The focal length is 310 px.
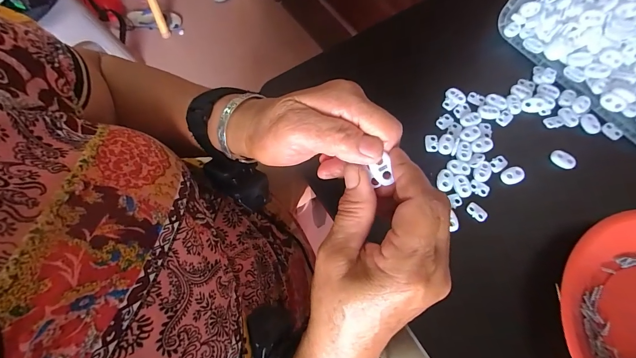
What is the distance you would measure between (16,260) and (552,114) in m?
0.448

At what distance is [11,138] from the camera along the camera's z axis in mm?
163

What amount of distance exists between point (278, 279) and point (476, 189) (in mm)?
217

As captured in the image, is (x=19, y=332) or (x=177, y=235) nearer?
(x=19, y=332)

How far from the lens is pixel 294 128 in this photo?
18.1 centimetres

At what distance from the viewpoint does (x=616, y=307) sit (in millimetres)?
267

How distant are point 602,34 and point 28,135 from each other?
0.502 m

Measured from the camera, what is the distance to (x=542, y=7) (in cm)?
35.2

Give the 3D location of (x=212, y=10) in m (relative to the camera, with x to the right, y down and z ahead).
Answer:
(-0.499, -0.796, 1.479)

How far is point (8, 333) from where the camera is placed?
132 millimetres

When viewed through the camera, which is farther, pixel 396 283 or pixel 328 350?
pixel 328 350

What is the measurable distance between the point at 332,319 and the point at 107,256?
0.427 ft

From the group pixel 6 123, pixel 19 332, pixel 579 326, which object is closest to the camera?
pixel 19 332

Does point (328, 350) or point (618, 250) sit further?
point (618, 250)

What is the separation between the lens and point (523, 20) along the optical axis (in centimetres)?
35.8

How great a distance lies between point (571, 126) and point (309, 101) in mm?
307

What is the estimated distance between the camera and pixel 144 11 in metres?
1.423

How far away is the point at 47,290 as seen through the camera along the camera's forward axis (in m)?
0.145

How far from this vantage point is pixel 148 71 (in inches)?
11.64

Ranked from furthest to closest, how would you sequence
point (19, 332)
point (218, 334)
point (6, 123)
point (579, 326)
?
1. point (579, 326)
2. point (218, 334)
3. point (6, 123)
4. point (19, 332)

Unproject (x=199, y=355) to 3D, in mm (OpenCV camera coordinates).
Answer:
(-70, 104, 185)

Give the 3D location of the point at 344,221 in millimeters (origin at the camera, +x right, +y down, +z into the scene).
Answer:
(16, 26, 188)

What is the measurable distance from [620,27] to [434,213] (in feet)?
1.149
